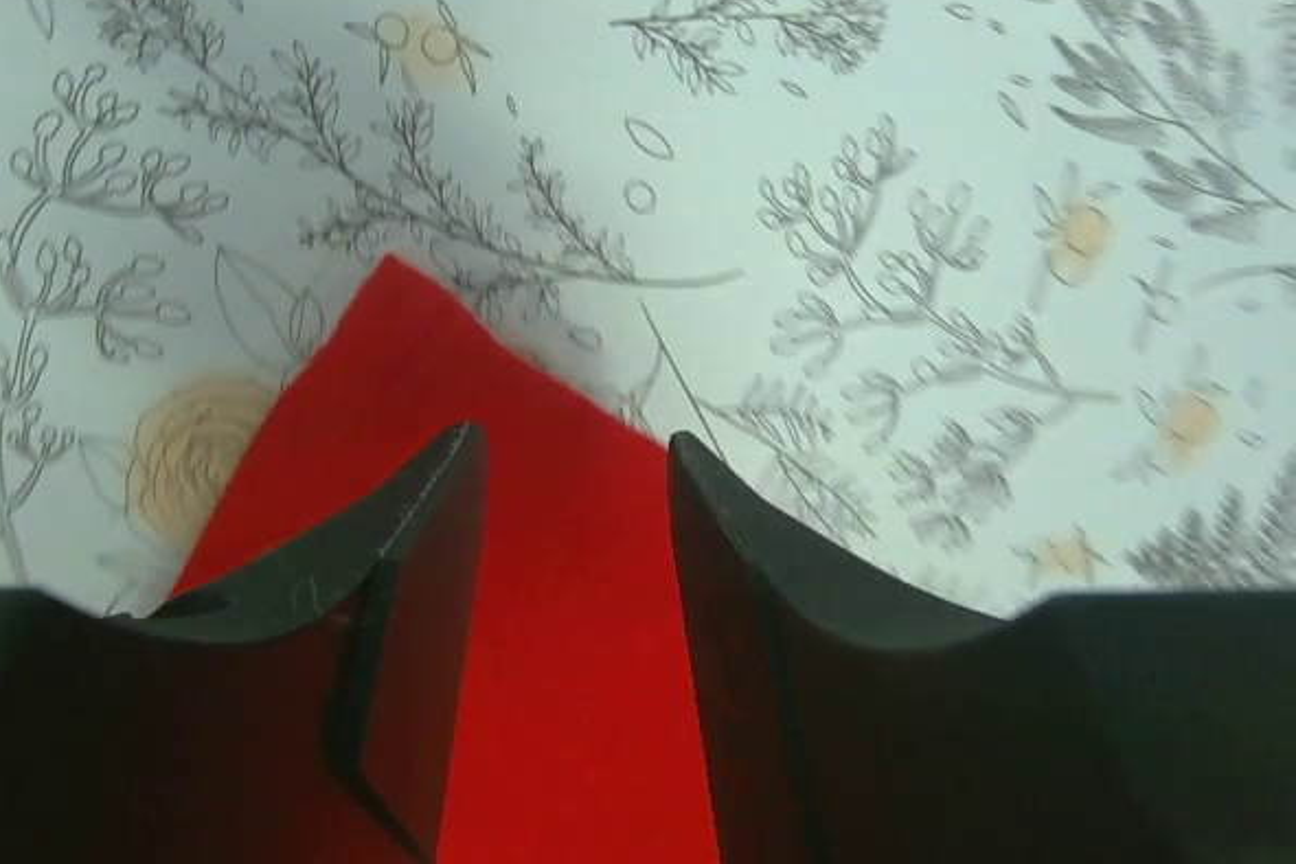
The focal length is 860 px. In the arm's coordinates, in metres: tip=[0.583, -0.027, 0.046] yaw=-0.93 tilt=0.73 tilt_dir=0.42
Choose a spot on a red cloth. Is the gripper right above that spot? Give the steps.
Red cloth: at (577, 753)
Spot straight below the gripper: (544, 410)
Gap right in the picture ≈ 0.007 m
Gap up in the picture ≈ -0.080 m
Picture right, in the arm's axes = (cos(yaw), sin(yaw)) = (cos(-0.93), sin(-0.93)) = (0.598, -0.802)
Picture up, in the arm's axes = (-sin(yaw), cos(yaw)) = (0.802, 0.598)
Move = gap right · picture right + gap up · picture up = 0.007 · (0.598, -0.802) + (-0.080) · (0.802, 0.598) = (-0.060, -0.053) m
Target = tip + move = (0.583, -0.027) + (-0.060, -0.053) = (0.523, -0.080) m
Distance to move = √((-0.060)² + (-0.053)²) = 0.080 m
Lined up (within 0.02 m)? 0.080 ≥ 0.02, so no
